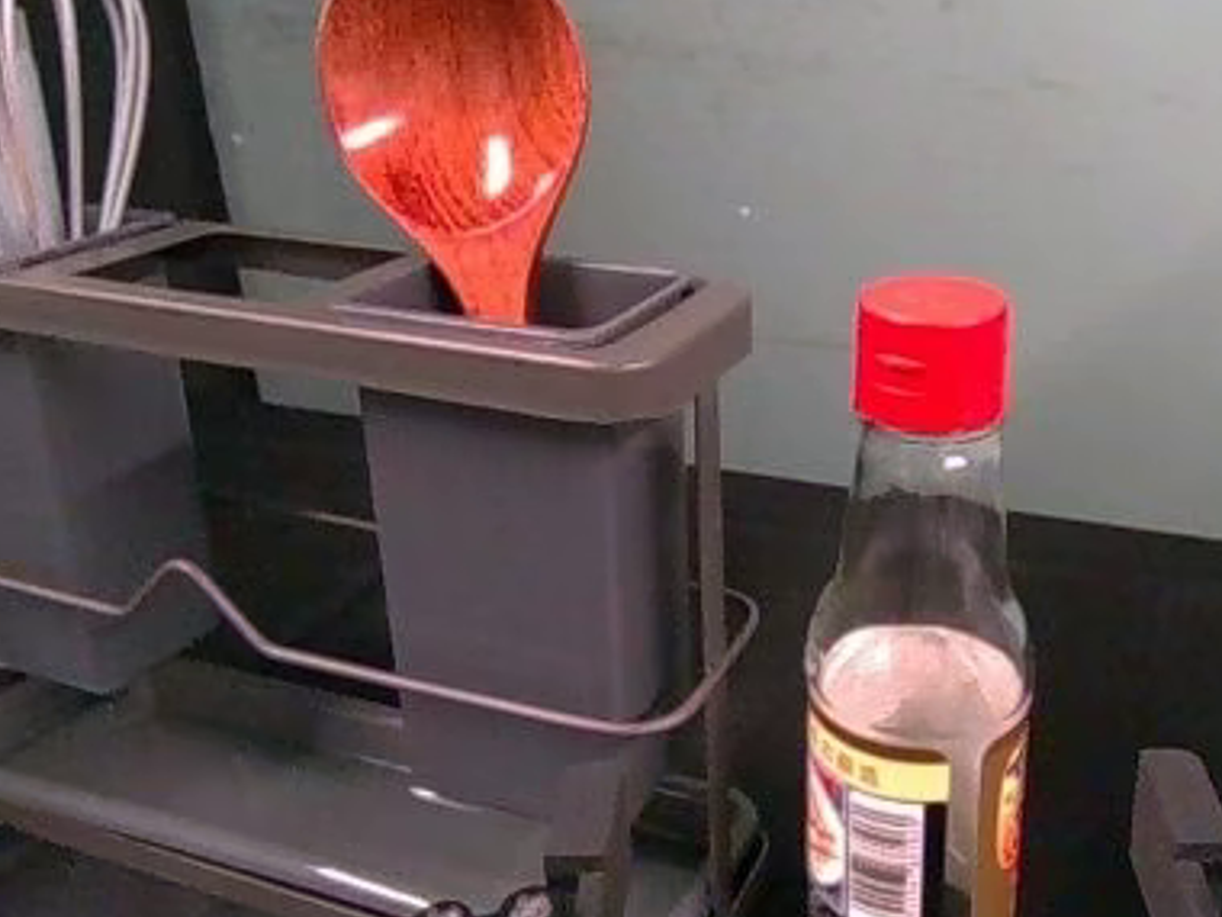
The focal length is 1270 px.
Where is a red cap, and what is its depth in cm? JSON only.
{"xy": [930, 329], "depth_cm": 22.4}
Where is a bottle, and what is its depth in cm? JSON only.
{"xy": [914, 648], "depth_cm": 24.5}
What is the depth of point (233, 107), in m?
0.957
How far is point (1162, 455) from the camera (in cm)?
82.1
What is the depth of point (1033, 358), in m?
0.827
